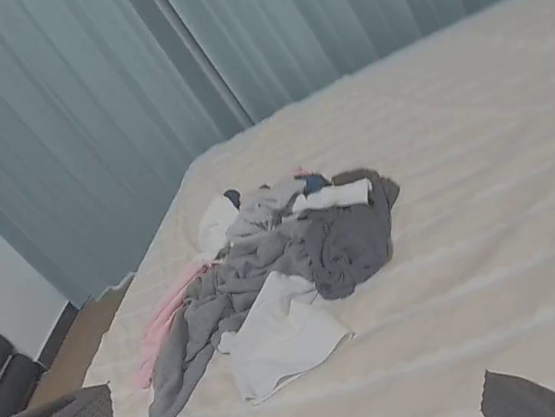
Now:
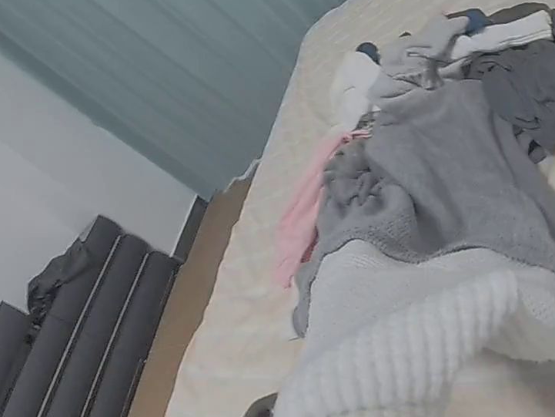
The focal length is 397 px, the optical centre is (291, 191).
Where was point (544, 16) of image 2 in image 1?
[366, 184]
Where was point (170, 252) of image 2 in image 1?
[34, 356]
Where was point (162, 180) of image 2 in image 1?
[35, 282]
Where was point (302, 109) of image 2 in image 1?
[177, 234]
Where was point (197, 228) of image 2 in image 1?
[65, 335]
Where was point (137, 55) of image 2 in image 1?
[31, 154]
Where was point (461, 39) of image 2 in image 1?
[299, 198]
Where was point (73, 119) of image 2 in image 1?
out of view
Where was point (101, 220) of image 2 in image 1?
out of view
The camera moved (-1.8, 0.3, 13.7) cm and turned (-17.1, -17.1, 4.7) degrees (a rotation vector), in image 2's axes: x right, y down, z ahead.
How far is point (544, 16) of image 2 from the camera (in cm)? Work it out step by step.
Match in image 1: (366, 184)
Lens distortion: too large to triangulate
Estimated depth ≈ 42.3 cm
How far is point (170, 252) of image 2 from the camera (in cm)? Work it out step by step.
Match in image 1: (34, 356)
Lens distortion: too large to triangulate
Estimated depth ≈ 220.5 cm
